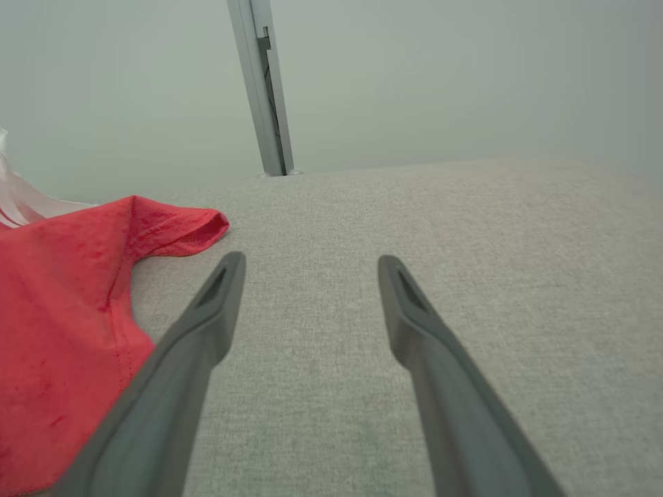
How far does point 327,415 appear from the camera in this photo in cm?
15.7

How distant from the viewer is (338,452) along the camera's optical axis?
5.72 inches

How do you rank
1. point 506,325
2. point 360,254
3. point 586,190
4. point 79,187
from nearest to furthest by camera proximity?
1. point 506,325
2. point 360,254
3. point 586,190
4. point 79,187

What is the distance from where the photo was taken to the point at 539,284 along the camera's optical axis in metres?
0.214

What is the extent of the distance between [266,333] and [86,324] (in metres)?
0.091

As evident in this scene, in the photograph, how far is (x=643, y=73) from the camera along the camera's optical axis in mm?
564

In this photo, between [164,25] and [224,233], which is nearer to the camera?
[224,233]

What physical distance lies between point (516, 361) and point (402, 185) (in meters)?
0.212

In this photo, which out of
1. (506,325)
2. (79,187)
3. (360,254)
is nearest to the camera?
(506,325)

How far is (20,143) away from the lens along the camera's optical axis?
0.651m

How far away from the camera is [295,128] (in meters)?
0.639

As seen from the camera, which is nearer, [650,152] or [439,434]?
[439,434]

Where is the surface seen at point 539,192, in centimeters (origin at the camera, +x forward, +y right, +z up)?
(30.9, 18.7, 5.0)

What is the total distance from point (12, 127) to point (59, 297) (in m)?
0.745

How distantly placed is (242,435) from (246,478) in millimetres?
18

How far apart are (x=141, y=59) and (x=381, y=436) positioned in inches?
26.92

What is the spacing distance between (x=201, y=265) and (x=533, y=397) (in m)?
0.220

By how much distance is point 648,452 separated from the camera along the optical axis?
0.136 metres

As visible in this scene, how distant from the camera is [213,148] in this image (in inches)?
25.90

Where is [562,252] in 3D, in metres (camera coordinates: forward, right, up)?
(0.238, 0.160, -0.003)

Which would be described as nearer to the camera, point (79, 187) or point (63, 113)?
point (63, 113)

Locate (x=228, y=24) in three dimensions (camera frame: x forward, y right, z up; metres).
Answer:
(0.533, -0.169, 0.369)

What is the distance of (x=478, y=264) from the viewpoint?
232mm
